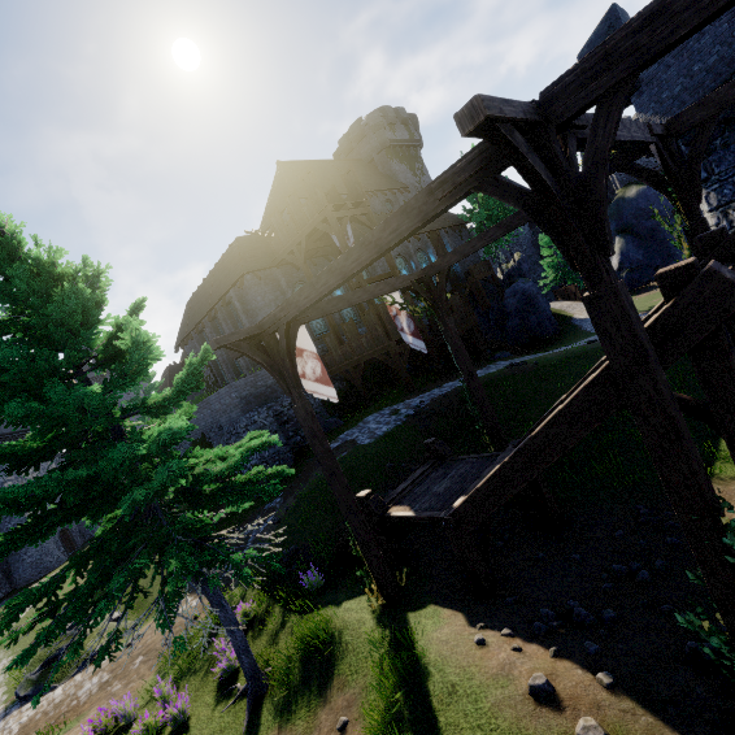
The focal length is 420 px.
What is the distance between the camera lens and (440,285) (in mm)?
12142

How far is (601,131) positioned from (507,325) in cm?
3702

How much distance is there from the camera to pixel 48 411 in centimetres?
641

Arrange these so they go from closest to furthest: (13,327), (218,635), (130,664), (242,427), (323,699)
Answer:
(323,699), (13,327), (218,635), (130,664), (242,427)

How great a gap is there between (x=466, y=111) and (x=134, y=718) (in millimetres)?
14200

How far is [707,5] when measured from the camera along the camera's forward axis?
301 centimetres

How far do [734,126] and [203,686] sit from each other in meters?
18.5

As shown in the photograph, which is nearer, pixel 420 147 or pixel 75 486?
pixel 75 486

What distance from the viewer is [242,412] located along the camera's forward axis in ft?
75.3

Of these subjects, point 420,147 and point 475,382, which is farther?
point 420,147

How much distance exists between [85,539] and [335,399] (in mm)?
52178

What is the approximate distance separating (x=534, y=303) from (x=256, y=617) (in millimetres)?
35503

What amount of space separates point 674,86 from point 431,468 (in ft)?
38.2

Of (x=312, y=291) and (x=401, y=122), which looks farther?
(x=401, y=122)

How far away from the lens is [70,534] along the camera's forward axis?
45267 mm

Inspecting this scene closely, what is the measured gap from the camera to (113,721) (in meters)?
10.0

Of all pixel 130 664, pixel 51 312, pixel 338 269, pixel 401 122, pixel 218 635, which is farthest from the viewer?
pixel 401 122

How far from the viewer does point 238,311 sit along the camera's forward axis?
92.6 ft

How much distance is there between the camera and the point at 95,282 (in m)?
8.07

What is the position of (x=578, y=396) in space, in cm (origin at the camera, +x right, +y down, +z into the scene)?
(295, 40, 586)

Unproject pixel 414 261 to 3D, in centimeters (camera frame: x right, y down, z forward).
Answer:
(413, -931, 3655)

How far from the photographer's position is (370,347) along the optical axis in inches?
934

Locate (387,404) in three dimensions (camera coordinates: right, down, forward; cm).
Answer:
(104, 192, 2183)
